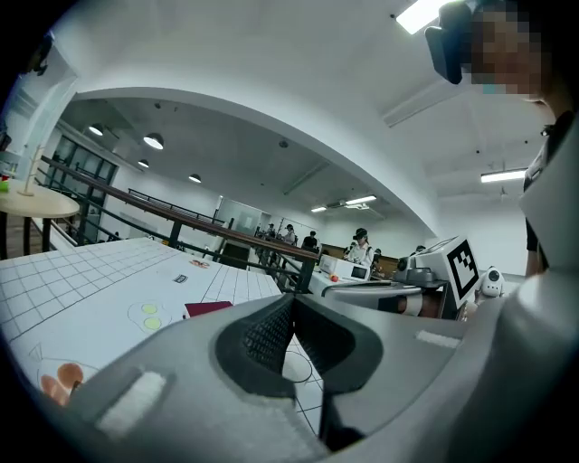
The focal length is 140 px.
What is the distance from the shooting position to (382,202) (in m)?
3.993

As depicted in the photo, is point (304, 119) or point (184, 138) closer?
point (304, 119)

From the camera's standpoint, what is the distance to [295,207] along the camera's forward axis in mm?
5752

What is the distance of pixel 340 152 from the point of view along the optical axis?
1.369 metres

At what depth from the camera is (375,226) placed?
4577mm

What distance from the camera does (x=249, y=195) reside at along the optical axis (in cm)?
528.2

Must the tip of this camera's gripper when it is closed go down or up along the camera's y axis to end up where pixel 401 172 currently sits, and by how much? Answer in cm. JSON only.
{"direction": "up", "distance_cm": 99.7}

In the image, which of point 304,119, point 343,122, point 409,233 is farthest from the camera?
point 409,233

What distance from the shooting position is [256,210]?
5514mm

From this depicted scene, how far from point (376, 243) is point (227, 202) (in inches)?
230.23

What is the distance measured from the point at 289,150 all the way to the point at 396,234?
4.212 meters

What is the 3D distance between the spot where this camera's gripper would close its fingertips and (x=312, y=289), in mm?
1489

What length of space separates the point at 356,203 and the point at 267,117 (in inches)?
151.99

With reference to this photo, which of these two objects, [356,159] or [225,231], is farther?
[356,159]

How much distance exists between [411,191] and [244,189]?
5.266 m

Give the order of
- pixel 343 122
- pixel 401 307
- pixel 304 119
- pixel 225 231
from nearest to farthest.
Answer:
pixel 401 307, pixel 225 231, pixel 304 119, pixel 343 122

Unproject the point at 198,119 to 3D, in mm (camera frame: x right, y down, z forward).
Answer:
(-2528, -2986, 2738)

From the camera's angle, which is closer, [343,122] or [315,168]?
[343,122]

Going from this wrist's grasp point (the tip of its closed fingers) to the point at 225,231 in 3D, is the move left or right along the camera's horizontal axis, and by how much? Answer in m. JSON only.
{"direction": "left", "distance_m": 0.548}

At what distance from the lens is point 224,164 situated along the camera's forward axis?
4969 millimetres

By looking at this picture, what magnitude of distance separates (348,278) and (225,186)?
5.272 m

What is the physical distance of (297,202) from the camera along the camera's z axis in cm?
574.6

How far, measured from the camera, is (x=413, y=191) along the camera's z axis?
6.442ft

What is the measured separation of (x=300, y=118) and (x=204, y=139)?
13.917 feet

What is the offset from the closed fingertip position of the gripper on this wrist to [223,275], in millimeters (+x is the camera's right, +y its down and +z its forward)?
(-398, 218, 609)

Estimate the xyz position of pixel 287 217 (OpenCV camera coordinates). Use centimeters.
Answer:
(-15.0, -45.9, 569.0)

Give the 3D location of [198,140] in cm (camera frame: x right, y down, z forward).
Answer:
(-316.7, -302.4, 370.6)
